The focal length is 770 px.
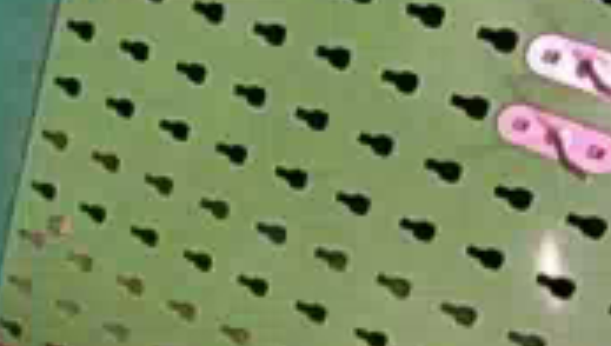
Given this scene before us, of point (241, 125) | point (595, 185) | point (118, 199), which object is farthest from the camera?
point (118, 199)

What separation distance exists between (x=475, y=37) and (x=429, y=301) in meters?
0.213

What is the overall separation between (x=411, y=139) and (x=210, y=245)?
19.8 centimetres

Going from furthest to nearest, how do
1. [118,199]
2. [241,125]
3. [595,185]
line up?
[118,199], [241,125], [595,185]

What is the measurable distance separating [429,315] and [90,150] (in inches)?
12.50

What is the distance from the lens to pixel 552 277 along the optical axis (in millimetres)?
610

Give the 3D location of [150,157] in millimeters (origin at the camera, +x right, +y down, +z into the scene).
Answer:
(-136, -14, 654)

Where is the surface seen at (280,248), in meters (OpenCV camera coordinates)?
(-0.023, 0.062, 0.651)

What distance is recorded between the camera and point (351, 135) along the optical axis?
605 mm

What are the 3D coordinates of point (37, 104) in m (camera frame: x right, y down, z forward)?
(-0.243, -0.061, 0.662)

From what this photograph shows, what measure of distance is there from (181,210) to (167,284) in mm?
76

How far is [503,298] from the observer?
24.39 inches

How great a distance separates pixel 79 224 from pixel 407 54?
33.6 cm

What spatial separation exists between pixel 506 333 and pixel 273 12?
310 millimetres

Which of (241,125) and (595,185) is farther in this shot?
(241,125)

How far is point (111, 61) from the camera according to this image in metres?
0.632

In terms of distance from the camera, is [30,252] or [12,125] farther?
[30,252]

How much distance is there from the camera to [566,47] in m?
0.548

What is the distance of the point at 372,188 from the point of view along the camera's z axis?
24.22 inches

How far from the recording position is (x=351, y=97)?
59.4cm

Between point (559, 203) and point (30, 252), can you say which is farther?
point (30, 252)

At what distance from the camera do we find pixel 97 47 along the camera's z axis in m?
0.631

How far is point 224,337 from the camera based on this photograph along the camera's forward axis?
69.5 cm
